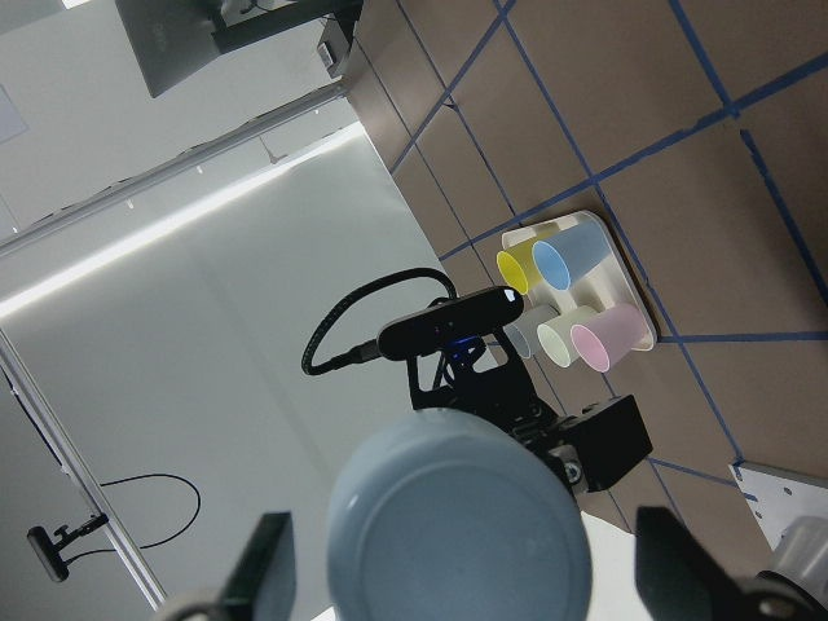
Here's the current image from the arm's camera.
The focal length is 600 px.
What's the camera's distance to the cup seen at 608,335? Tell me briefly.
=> Roughly 81.2cm.
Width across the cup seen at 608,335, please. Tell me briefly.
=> 6.6cm, roughly.
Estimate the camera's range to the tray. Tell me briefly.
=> It's about 86.8cm away.
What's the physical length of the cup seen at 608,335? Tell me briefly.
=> That's around 10.2cm.
